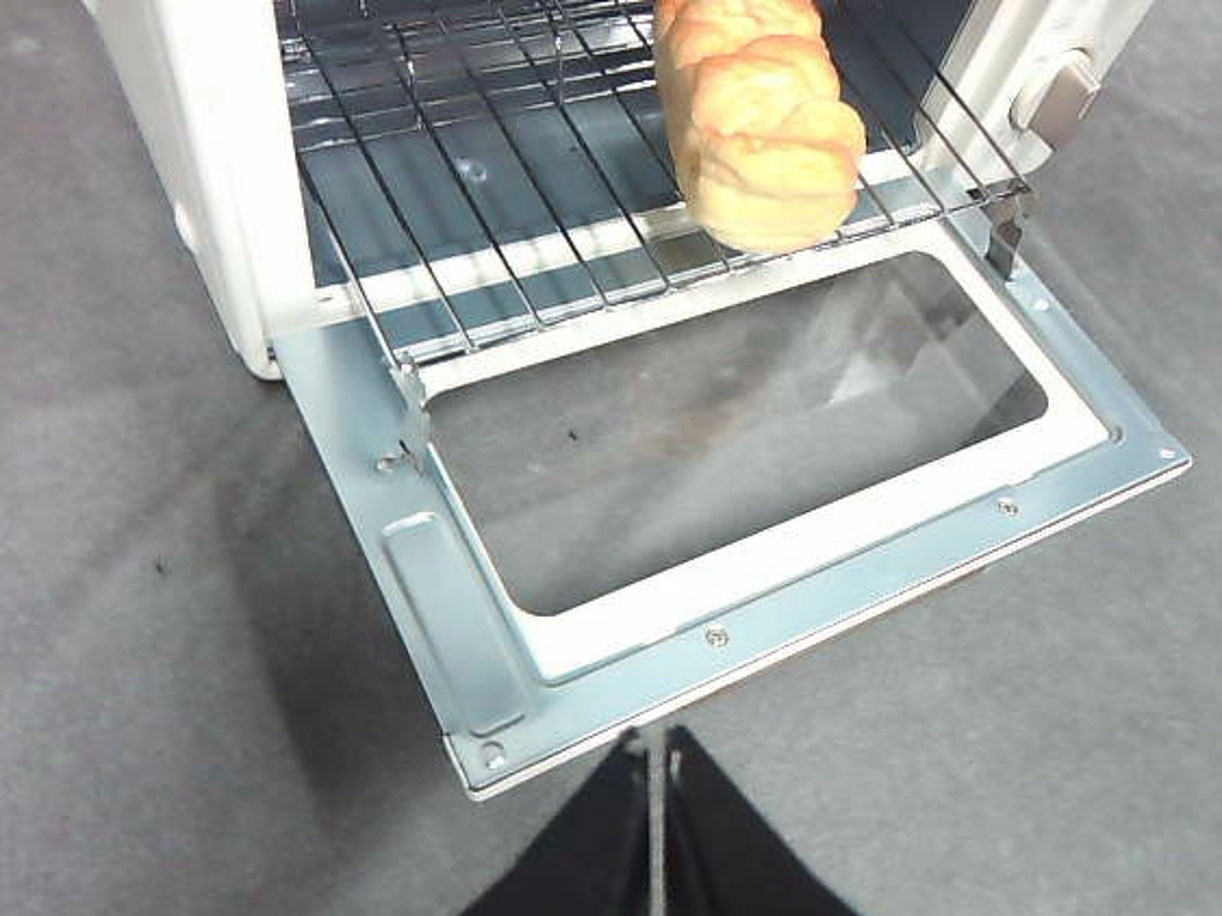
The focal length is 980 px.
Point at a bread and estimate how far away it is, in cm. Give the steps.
Location: (765, 140)
Opposite edges: (670, 135), (842, 102)
Span in the image = sqrt((842 - 670)^2 + (135 - 102)^2) = 175 px
Actual span: about 5.5 cm
Distance from the camera = focal length * actual span / span in the image = 980 * 5.5 / 175 = 30.8 cm
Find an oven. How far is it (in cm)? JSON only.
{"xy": [639, 456], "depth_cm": 37.3}
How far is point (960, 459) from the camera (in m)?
0.356
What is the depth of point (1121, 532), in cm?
40.5
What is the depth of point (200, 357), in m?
0.357
